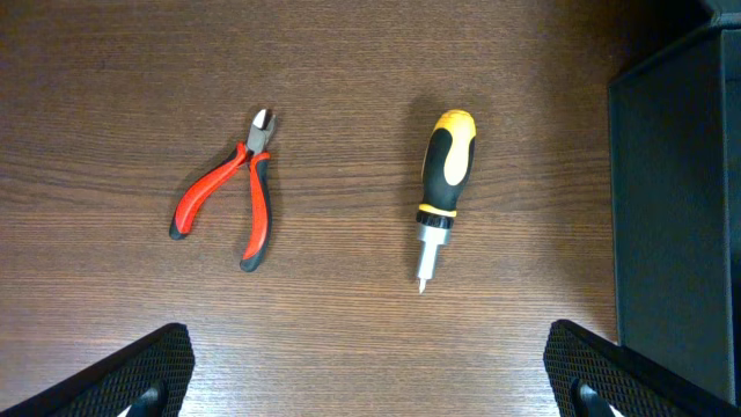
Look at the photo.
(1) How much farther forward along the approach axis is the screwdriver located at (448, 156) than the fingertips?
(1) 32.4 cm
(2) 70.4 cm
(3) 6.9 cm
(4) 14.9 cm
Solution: (4)
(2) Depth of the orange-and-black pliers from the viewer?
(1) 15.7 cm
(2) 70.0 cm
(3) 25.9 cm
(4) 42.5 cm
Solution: (3)
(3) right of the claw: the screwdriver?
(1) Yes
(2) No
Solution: (1)
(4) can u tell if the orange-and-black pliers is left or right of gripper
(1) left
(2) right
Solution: (1)
